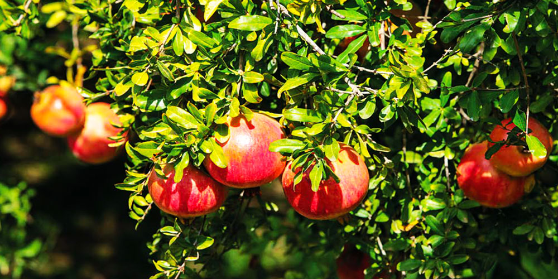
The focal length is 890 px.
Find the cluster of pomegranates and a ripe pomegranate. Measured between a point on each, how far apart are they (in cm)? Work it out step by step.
Cluster of pomegranates: pixel (258, 174), depth ~ 94.8 cm
Ripe pomegranate: pixel (329, 188), depth ~ 95.2 cm
Offset across the image ~ 7.8 cm
Depth offset = 95.2 - 94.8 = 0.4 cm
Distance = sqrt(offset across the image**2 + depth offset**2) = sqrt(7.8**2 + 0.4**2) = 7.8 cm
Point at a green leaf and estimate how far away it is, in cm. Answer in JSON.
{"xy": [250, 23], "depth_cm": 89.6}
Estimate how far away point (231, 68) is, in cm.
95.2
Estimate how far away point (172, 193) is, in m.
0.971
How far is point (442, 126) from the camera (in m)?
1.049
